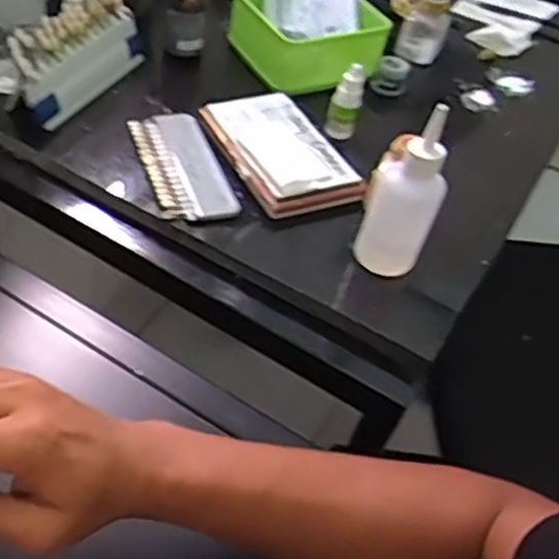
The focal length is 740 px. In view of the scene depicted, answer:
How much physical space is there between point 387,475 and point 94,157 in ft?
1.243

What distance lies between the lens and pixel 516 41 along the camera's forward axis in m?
0.937

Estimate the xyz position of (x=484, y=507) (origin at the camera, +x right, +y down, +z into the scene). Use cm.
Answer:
(11.8, 13.5, 47.1)

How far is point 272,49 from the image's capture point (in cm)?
79.1

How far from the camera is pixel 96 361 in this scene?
593 millimetres

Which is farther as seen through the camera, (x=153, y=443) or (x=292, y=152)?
(x=292, y=152)

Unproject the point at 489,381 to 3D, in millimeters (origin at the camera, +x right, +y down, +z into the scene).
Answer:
(277, 138, 1076)

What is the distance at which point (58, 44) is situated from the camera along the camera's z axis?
0.675 metres

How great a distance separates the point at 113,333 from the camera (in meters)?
0.611

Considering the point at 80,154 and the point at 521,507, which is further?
the point at 80,154

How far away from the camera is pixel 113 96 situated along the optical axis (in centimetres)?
74.7

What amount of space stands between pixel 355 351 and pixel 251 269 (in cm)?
10.5

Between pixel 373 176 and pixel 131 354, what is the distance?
0.856 feet

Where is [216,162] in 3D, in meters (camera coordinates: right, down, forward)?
(-0.061, -0.109, 0.679)

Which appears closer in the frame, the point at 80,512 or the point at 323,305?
the point at 80,512

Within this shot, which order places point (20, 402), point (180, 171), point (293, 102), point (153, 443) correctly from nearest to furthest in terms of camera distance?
1. point (20, 402)
2. point (153, 443)
3. point (180, 171)
4. point (293, 102)

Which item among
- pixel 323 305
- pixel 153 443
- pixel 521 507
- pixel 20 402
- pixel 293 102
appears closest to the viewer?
pixel 20 402

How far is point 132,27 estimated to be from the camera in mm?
765

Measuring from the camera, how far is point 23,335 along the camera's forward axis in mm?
596

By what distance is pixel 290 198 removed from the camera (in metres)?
0.644

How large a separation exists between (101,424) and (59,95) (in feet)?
1.337

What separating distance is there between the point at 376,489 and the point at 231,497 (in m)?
0.092

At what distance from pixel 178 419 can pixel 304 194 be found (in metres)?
0.220
